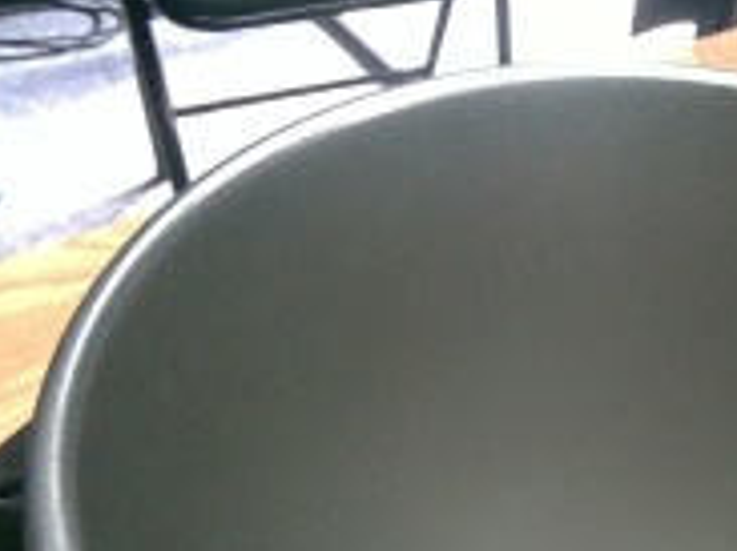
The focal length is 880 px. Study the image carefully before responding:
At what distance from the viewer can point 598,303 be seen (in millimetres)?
100

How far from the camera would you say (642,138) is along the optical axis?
0.302 ft

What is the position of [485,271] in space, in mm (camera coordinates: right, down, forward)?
(13, 0, 97)

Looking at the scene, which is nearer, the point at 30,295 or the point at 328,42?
the point at 30,295

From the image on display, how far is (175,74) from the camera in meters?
1.703

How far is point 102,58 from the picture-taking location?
1.788 meters

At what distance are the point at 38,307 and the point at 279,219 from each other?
0.844 feet

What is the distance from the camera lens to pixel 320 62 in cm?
172.4

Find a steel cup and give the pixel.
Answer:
(670, 460)

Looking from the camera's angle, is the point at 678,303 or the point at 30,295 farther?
the point at 30,295

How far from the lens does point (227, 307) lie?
83 millimetres

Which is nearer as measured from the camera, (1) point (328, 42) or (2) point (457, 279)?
(2) point (457, 279)

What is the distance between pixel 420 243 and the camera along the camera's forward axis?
94 millimetres

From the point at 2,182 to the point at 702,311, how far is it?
1.517 m

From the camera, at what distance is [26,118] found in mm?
1629

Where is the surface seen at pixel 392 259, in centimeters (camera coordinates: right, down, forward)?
(0.3, -0.2, 9.3)

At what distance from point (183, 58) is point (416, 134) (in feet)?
5.726

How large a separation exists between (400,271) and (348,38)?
1.755 m
